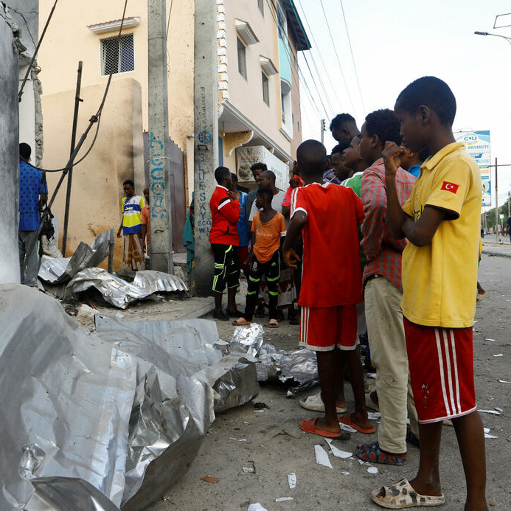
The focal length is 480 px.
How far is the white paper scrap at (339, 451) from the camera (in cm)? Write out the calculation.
Edges: (325, 439), (351, 457)
Physical span ~ 16.4 cm
Span in pixels = sqrt((351 - 325)**2 + (457 - 439)**2) = 32 px
Distance from the camera = focal length * physical span / span in pixels = 480 * 16.4 / 32 = 246.0 cm
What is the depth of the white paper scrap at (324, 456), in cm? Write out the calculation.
Edges: (318, 444), (326, 466)
Physical span ~ 11.9 cm
Span in pixels = sqrt((326 - 318)**2 + (466 - 444)**2) = 23 px
Distance from the camera = focal length * physical span / span in pixels = 480 * 11.9 / 23 = 248.3 cm
